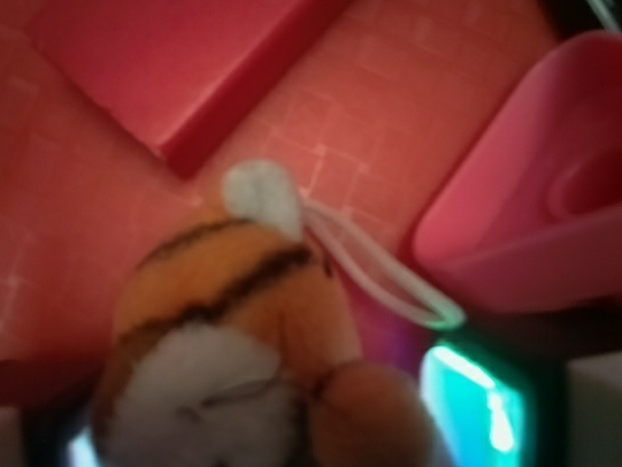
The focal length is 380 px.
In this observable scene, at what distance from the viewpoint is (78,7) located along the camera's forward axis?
49 millimetres

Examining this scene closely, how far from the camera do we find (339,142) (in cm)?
6.5

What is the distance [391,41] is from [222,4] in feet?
0.103

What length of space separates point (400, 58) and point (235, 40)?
0.031 metres

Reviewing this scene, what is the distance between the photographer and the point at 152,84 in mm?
50

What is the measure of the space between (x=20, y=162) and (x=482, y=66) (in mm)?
84

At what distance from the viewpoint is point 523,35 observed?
70mm

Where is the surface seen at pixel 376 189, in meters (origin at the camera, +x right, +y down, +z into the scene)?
(0.011, -0.008, 0.066)

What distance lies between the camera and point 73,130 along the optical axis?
0.201 ft

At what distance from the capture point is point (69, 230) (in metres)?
0.060

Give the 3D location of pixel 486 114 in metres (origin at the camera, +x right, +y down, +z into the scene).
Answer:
(0.032, -0.021, 0.069)

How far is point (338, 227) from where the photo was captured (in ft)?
0.208

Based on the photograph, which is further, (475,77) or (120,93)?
(475,77)

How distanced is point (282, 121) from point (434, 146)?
0.027 meters

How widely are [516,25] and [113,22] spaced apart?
0.070 metres

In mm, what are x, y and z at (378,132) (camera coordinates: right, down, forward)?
(12, -17, 67)

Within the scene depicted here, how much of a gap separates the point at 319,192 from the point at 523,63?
0.150 feet

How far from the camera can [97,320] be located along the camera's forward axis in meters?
0.060

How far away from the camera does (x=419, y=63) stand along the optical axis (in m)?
0.068
